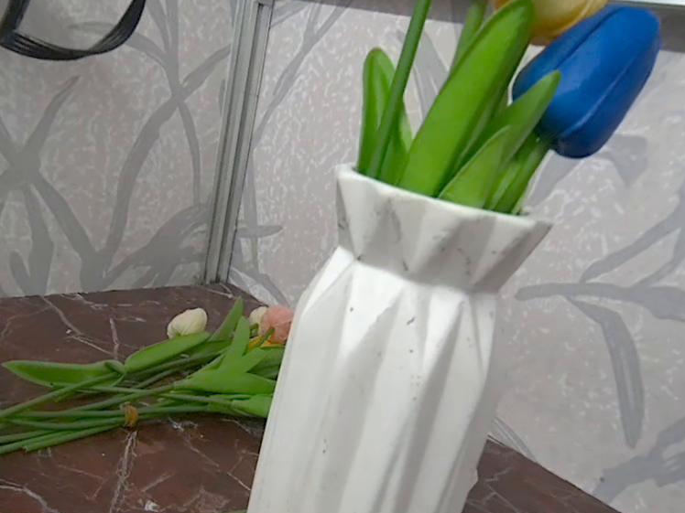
The surface at (387, 401) sits 195 mm from the camera.
Of the surface at (588, 504) and the surface at (74, 299), the one sitting further away is the surface at (74, 299).
Of the surface at (401, 21) and the surface at (561, 446), the camera is farther from the surface at (401, 21).
The Euclidean distance from the surface at (588, 504) to the surface at (561, 446) measures 85 mm.
The surface at (125, 104) lies at roughly 791 mm from the camera.
The distance from the surface at (59, 87) to the surface at (401, 21) is 396 mm.
From where the picture was taken, the surface at (59, 87) is about 727 mm away.
